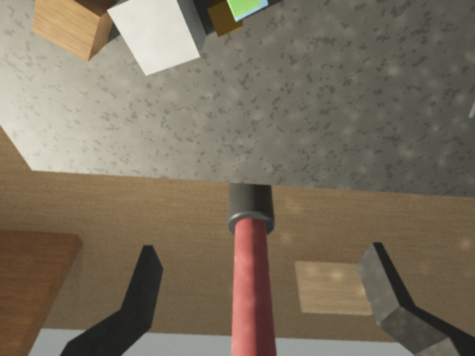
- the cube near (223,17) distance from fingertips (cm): 21.0
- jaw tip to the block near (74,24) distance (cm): 24.2
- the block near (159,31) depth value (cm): 21.1
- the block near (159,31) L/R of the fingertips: left
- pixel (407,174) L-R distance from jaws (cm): right: 25.3
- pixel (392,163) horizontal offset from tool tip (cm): right: 22.1
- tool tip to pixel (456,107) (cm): 34.3
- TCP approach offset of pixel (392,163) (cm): 22.5
